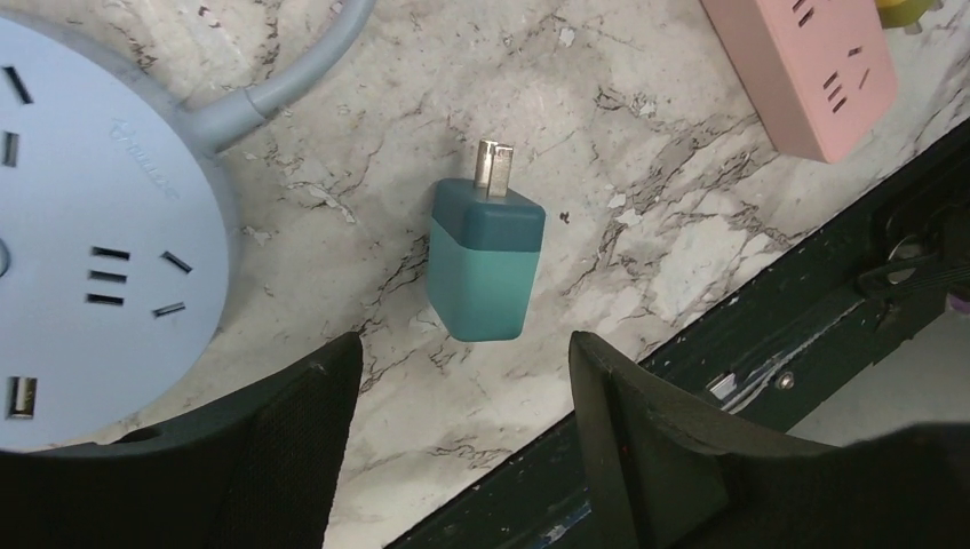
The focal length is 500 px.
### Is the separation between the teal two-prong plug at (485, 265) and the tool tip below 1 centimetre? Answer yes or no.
no

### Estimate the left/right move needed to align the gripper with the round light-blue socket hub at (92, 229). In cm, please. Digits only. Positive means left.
+8.9

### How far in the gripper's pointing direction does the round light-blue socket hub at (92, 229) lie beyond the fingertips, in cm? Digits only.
0.5

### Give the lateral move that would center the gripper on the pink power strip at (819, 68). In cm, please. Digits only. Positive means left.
-13.4

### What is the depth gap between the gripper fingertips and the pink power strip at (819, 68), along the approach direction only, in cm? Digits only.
9.9

